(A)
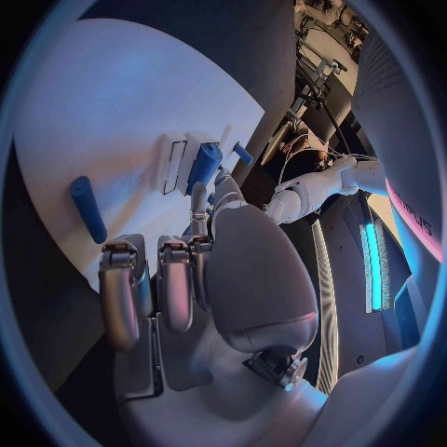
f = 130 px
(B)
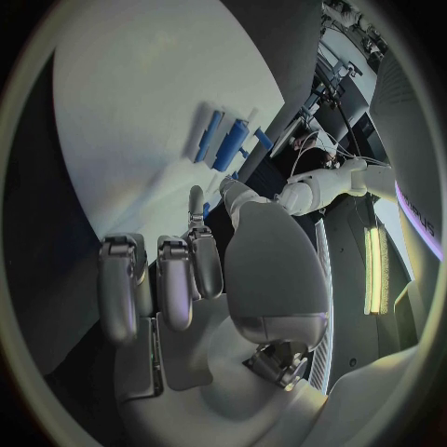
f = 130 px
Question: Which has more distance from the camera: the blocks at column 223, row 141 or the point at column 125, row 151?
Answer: The blocks at column 223, row 141

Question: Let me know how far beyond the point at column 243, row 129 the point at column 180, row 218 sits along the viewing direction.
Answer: About 0.14m

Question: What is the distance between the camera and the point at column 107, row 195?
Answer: About 0.07m

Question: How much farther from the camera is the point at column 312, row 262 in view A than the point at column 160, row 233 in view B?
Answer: 1.79m

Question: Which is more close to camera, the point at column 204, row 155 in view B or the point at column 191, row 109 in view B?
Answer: The point at column 191, row 109 in view B

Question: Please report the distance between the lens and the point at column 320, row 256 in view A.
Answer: About 2.14m

